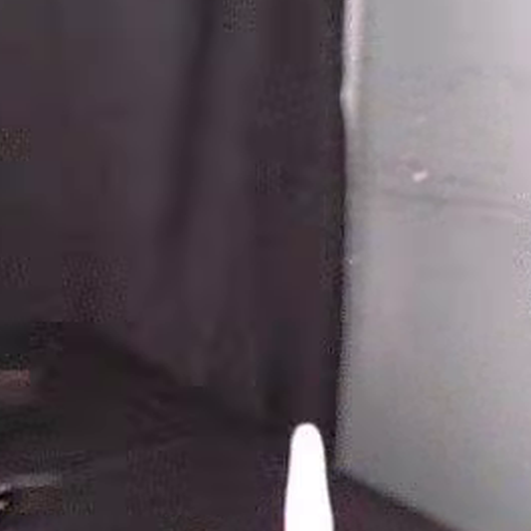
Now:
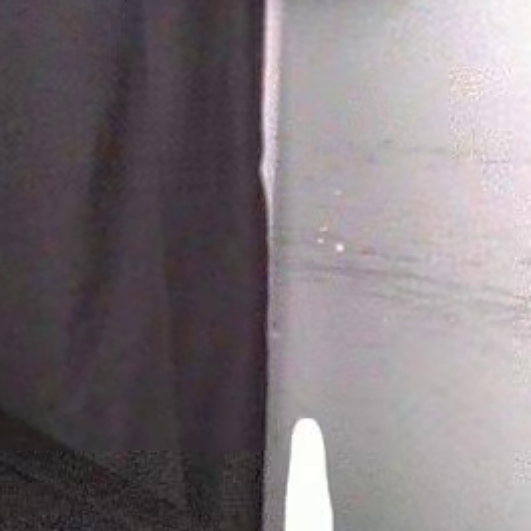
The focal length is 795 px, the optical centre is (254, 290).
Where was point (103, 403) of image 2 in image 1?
[188, 322]
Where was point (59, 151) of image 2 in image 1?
[146, 80]
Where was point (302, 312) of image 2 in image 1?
[381, 238]
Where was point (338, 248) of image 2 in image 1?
[418, 176]
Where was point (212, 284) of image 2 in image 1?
[293, 210]
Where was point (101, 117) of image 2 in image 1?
[186, 45]
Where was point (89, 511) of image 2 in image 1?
[178, 424]
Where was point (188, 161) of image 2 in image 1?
[270, 88]
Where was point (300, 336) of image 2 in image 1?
[379, 262]
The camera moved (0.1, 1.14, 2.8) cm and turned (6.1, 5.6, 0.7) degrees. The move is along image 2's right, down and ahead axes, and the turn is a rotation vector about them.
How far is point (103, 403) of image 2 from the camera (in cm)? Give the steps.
Same point in image 1: (188, 322)
Lens distortion: small
Without the rotation = (188, 322) rotated by (-6.1, -5.6, -0.7) degrees = (109, 410)
Parallax in y = 410 - 403 = 7 px, too small to triangulate
Depth by eye ≈ 91.9 cm
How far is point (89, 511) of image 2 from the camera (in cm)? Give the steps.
Same point in image 1: (178, 424)
Lens distortion: small
Without the rotation = (178, 424) rotated by (-6.1, -5.6, -0.7) degrees = (98, 517)
Parallax in x = 98 - 89 = 9 px, too small to triangulate
Depth by eye ≈ 62.0 cm
